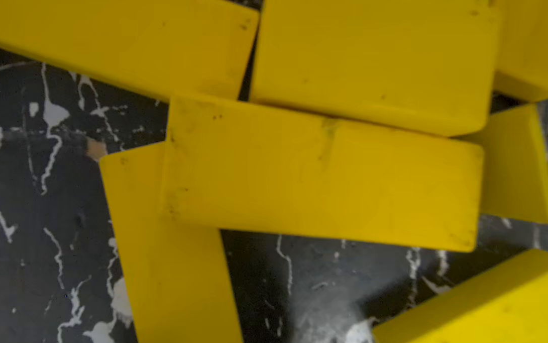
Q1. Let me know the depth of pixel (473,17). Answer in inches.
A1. 3.6 in

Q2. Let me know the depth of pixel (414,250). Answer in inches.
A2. 4.6 in

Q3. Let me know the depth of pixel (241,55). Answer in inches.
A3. 3.7 in

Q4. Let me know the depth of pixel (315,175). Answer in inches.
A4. 3.5 in

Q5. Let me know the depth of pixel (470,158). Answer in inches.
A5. 3.8 in

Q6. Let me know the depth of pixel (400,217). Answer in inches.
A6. 3.7 in

